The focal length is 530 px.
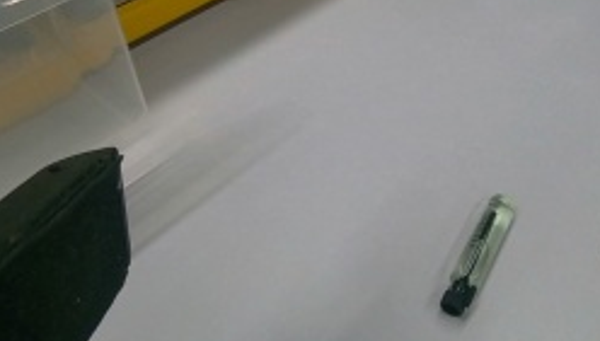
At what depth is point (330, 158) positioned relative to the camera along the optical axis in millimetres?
227

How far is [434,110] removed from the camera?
0.799ft

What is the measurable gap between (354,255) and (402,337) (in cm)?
3.4

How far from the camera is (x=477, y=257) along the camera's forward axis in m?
0.19

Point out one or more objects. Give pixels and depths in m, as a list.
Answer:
- tube (477,252): 0.191 m

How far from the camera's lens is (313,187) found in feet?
0.71

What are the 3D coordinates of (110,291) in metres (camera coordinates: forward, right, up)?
(0.084, -0.030, -0.019)

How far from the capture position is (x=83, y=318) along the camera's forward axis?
0.256ft

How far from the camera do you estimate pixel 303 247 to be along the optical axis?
199 millimetres

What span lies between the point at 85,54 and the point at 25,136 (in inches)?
1.47

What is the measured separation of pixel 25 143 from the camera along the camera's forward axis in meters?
0.19

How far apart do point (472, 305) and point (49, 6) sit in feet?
0.53

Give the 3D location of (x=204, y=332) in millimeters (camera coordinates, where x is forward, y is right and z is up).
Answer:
(180, -32, -54)

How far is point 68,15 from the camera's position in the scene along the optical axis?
0.534 feet

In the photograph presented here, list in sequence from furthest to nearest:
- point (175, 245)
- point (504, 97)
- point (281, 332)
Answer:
point (504, 97) > point (175, 245) > point (281, 332)

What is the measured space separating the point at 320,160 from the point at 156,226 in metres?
0.07

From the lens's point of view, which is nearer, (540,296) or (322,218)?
(540,296)

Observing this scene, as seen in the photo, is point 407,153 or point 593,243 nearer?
point 593,243
